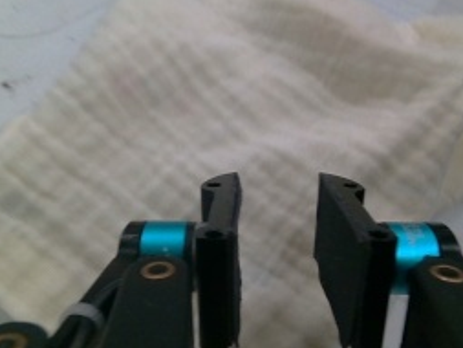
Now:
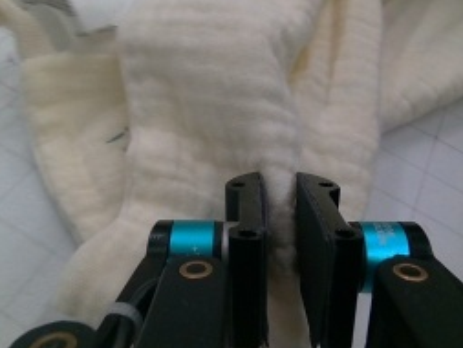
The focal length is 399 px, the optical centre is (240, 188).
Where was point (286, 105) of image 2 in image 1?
[373, 154]
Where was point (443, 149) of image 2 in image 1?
out of view
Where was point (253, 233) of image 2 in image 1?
on the gripper
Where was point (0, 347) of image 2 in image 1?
hidden
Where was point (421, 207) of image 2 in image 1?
out of view
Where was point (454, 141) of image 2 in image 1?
out of view
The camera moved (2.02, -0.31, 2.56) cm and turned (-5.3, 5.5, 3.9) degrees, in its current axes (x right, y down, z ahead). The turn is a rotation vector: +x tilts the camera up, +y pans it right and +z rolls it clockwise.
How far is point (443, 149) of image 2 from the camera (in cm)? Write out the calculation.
Same point in image 1: out of view, so can't triangulate
Depth ≈ 16.6 cm
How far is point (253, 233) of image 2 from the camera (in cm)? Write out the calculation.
Same point in image 1: it moves with the camera, so can't triangulate
Depth ≈ 7.7 cm
